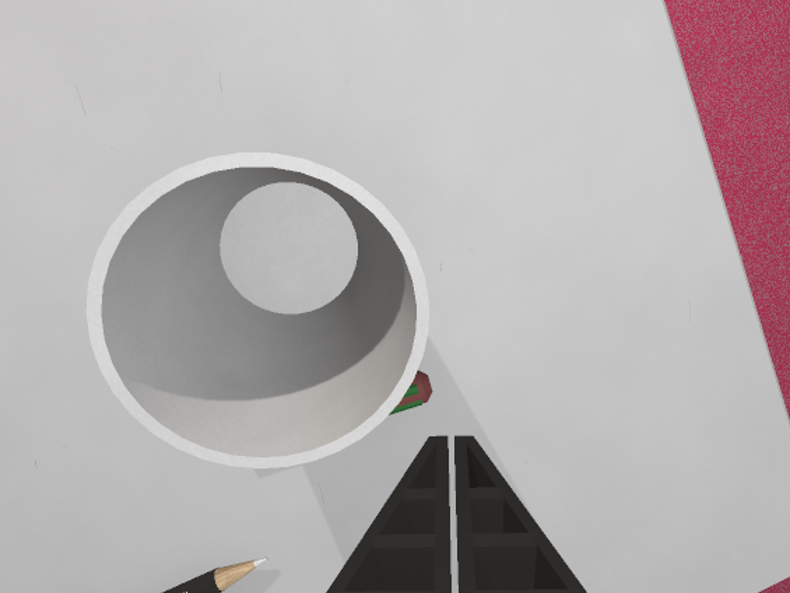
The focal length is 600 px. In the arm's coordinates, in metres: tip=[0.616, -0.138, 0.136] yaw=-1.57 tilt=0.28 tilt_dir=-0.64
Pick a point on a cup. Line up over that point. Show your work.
Cup: at (257, 309)
Spot straight below the gripper: (392, 279)
Offset right in the picture ≈ -0.048 m
Offset up in the picture ≈ -0.006 m
Picture right, in the arm's axes = (cos(yaw), sin(yaw)) = (cos(-1.57), sin(-1.57)) = (0.001, -1.000)
Picture up, in the arm's axes = (-sin(yaw), cos(yaw)) = (1.000, 0.001)
Move = offset right · picture right + offset up · picture up = -0.048 · (0.001, -1.000) + (-0.006) · (1.000, 0.001) = (-0.006, 0.048) m
Goal = tip + move = (0.616, -0.138) + (-0.006, 0.048) = (0.610, -0.090) m
Distance to move = √((-0.006)² + 0.048²) = 0.048 m
Lined up already (within 0.02 m)? 0.048 ≥ 0.02, so no
